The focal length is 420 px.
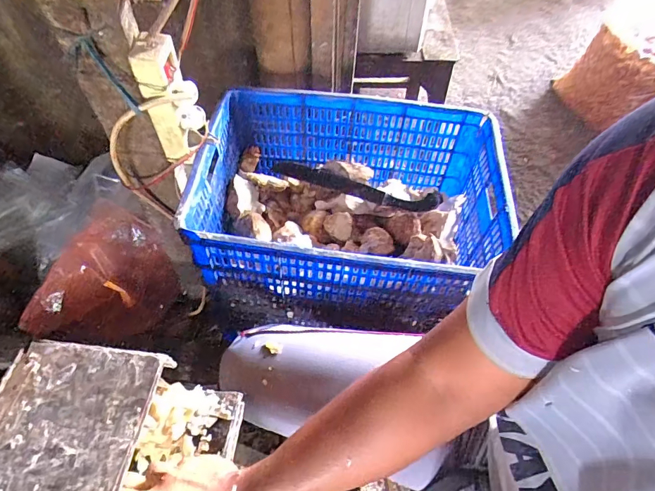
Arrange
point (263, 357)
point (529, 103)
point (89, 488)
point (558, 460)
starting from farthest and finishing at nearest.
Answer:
point (529, 103)
point (263, 357)
point (89, 488)
point (558, 460)

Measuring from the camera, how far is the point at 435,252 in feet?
2.734

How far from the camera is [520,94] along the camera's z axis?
180.5 centimetres

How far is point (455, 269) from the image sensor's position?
0.694m

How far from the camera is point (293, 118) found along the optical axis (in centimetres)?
98.9

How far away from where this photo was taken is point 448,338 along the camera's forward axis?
0.385m

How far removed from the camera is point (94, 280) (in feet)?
3.604

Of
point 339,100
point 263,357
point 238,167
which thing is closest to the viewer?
point 263,357

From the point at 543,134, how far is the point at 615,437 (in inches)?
64.75

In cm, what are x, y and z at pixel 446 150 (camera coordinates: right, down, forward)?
(28.4, -22.9, 100.0)

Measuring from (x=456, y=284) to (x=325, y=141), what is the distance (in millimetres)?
502

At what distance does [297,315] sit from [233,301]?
148 mm

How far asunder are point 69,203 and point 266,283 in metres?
0.693

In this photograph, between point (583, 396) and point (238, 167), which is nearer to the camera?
point (583, 396)

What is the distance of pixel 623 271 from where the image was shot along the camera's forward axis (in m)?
0.246

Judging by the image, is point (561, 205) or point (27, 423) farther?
point (27, 423)

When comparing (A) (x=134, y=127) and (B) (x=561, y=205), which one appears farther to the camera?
(A) (x=134, y=127)

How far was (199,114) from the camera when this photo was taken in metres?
0.607

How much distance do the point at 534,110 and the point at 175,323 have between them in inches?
64.20

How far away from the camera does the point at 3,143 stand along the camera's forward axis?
1.359 m

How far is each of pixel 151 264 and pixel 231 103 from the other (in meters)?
0.589

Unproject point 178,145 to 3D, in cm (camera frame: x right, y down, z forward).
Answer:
(-22.7, -15.3, 63.6)

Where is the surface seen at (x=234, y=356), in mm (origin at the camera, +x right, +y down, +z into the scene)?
(-138, 165, 621)
